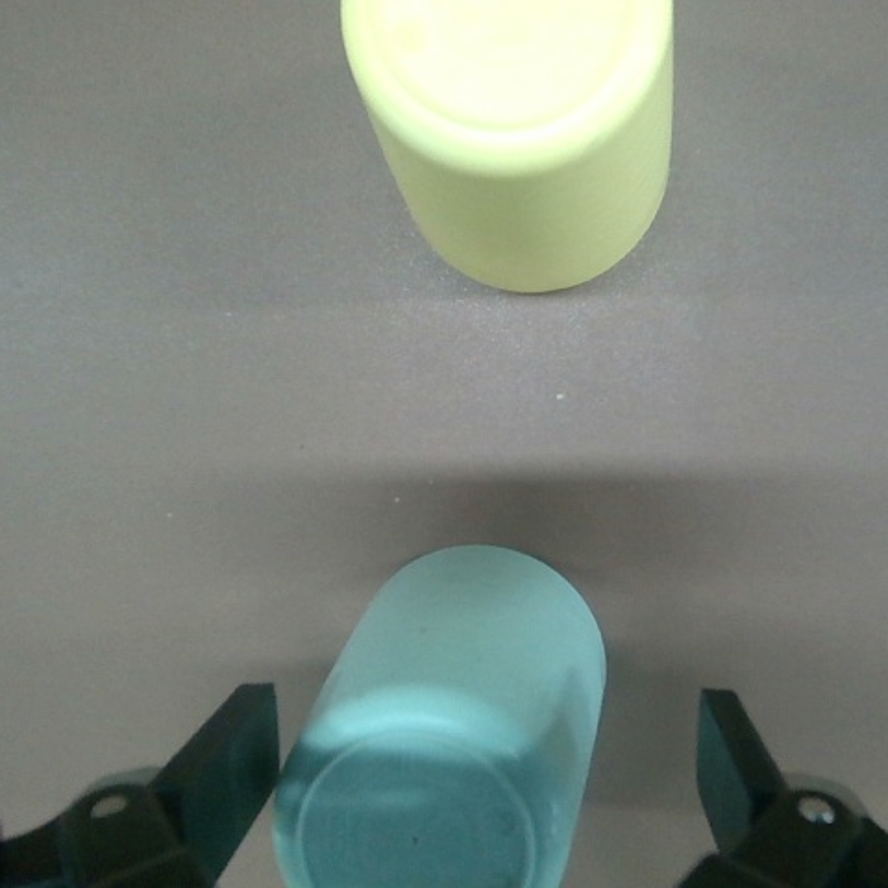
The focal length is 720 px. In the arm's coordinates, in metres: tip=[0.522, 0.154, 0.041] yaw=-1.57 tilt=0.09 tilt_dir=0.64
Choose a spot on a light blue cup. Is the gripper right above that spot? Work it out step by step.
Light blue cup: pixel (437, 766)
Where the gripper would land: (495, 707)
Offset right in the picture ≈ -0.005 m
Offset up in the picture ≈ 0.007 m, after correcting for the viewing angle (in raw pixels, the point is below the landing spot)
Picture right, in the arm's axes = (cos(yaw), sin(yaw)) = (cos(-1.57), sin(-1.57)) = (0.001, -1.000)
Picture up, in the arm's axes = (-sin(yaw), cos(yaw)) = (1.000, 0.001)
Move = offset right * picture right + offset up * picture up = -0.005 * (0.001, -1.000) + 0.007 * (1.000, 0.001) = (0.007, 0.005) m
New position = tip + move = (0.522, 0.154) + (0.007, 0.005) = (0.529, 0.159) m
Distance to move = sqrt(0.007^2 + 0.005^2) = 0.009 m
Lined up (within 0.02 m)? 0.009 < 0.02, so yes
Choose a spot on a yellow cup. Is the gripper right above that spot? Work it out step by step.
Yellow cup: pixel (520, 111)
Where the gripper would land: (495, 707)
Offset right in the picture ≈ 0.011 m
Offset up in the picture ≈ 0.118 m
Picture right, in the arm's axes = (cos(yaw), sin(yaw)) = (cos(-1.57), sin(-1.57)) = (0.001, -1.000)
Picture up, in the arm's axes = (-sin(yaw), cos(yaw)) = (1.000, 0.001)
Move = offset right * picture right + offset up * picture up = 0.011 * (0.001, -1.000) + 0.118 * (1.000, 0.001) = (0.118, -0.011) m
New position = tip + move = (0.522, 0.154) + (0.118, -0.011) = (0.640, 0.143) m
Distance to move = sqrt(0.118^2 + (-0.011)^2) = 0.119 m
Lined up (within 0.02 m)? 0.119 >= 0.02, so no
